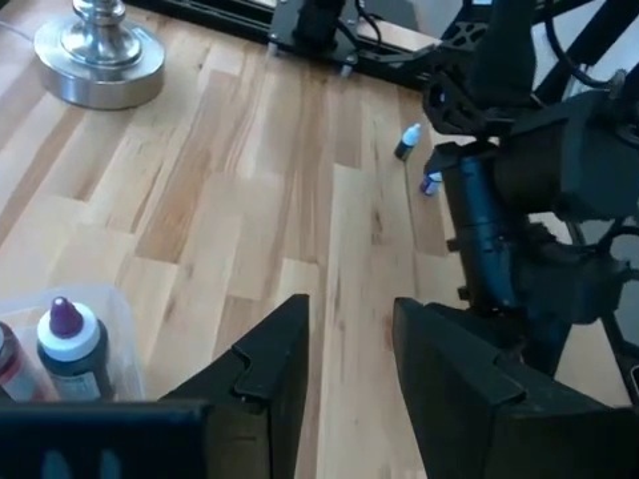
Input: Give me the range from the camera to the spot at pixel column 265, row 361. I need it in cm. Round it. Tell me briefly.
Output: I'd estimate 7 cm.
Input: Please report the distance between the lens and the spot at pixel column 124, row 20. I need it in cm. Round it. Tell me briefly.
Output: Roughly 47 cm.
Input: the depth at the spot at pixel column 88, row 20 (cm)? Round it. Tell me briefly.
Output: Somewhere near 42 cm.
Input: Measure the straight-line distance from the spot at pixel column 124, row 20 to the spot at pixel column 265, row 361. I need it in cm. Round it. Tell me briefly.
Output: 52 cm or so.
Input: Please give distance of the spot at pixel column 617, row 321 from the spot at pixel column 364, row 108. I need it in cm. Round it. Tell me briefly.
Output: Just about 41 cm.
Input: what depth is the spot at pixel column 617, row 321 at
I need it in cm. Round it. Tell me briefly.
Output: 48 cm from the camera.
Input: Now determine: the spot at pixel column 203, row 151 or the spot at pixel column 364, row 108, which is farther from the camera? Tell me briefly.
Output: The spot at pixel column 364, row 108 is farther.
